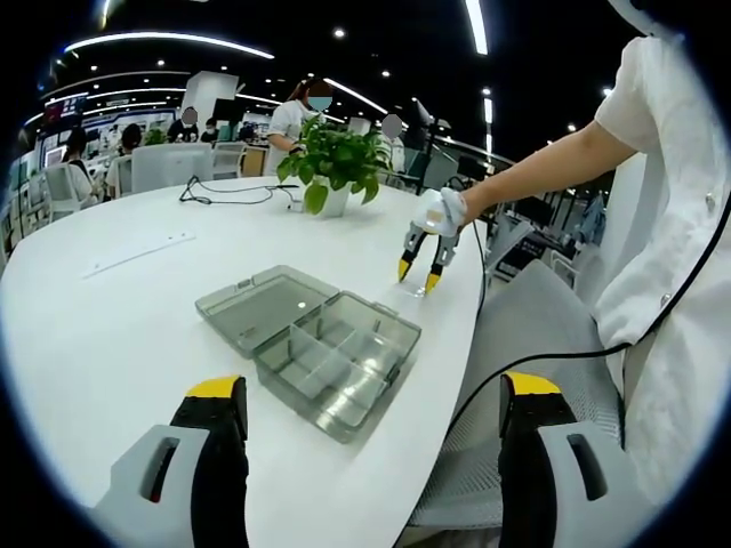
- the point at (479,335) camera range (inches): 15.0
- direct distance the point at (479,335)–the point at (307,163) (inches): 24.0
- measured depth of the point at (194,361) (inches): 7.8
- farther target (the point at (353,290), the point at (516,268)): point at (516,268)
- measured depth of the point at (307,163) (inches): 24.5
- Euclidean distance the point at (444,246) to the point at (353,290) (inches): 7.0
- the point at (560,373) depth value (inches): 6.8
- range the point at (516,268) to the point at (194,361) (inches): 119.1
